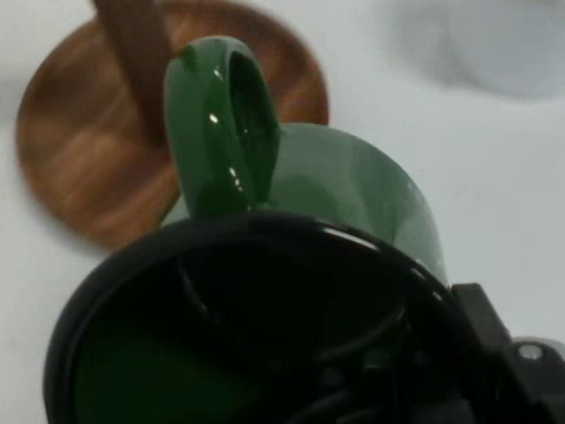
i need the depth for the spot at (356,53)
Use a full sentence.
The estimated depth of the spot at (356,53) from the camera is 41.8 centimeters.
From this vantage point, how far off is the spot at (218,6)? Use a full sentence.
The estimated depth of the spot at (218,6) from the camera is 41.6 centimeters.
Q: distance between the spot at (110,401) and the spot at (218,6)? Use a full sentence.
The distance separating the spot at (110,401) and the spot at (218,6) is roughly 27.3 centimeters.
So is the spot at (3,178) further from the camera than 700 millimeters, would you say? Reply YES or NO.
NO
